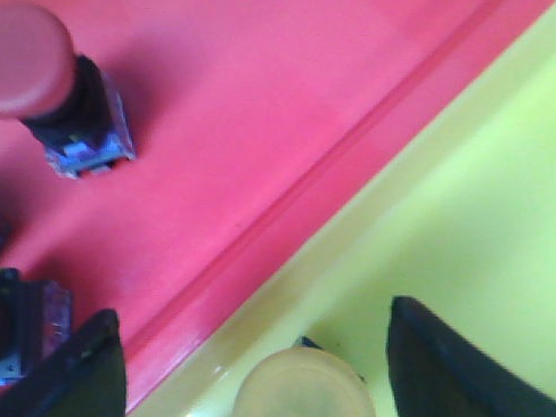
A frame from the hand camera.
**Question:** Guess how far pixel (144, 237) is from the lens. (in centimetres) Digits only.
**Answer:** 23.5

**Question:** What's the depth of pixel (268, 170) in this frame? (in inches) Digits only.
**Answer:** 9.4

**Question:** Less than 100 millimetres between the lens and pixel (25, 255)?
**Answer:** no

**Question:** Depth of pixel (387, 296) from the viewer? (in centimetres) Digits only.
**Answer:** 22.7

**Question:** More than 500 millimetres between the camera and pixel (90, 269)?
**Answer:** no

